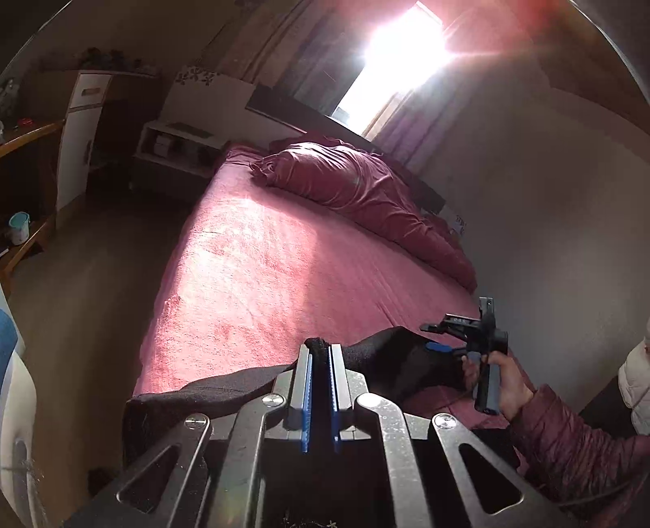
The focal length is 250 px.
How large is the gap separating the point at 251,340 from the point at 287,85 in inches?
65.86

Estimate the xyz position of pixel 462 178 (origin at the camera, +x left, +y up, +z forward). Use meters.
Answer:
(-1.390, 1.019, 2.015)

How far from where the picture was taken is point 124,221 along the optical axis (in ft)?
3.131

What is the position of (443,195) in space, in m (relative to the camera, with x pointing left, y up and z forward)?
(-1.188, 0.846, 2.100)

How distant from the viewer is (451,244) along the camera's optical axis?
1526mm

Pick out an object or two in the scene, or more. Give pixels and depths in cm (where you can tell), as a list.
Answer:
- crumpled dark-pink duvet [345, 178]: 102.6 cm
- bedside shelf [175, 146]: 119.0 cm
- white cabinet [81, 134]
- padded sleeve [569, 438]
- pink sheet [264, 264]: 51.2 cm
- bright window [394, 53]

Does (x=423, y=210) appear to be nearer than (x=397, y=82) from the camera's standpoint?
No

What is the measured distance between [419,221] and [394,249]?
1.049 feet

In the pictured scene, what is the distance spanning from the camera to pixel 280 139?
4.754ft

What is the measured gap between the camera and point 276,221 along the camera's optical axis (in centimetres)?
69.8

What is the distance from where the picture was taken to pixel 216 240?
1.609 ft

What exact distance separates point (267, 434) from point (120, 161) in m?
1.708

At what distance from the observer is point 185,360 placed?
10.67 inches

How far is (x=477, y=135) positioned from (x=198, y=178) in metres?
2.347

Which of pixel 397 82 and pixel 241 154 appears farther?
pixel 397 82

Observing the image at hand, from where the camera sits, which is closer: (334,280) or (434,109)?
(334,280)

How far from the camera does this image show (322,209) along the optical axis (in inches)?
40.08

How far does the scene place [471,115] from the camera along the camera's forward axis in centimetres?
156.4
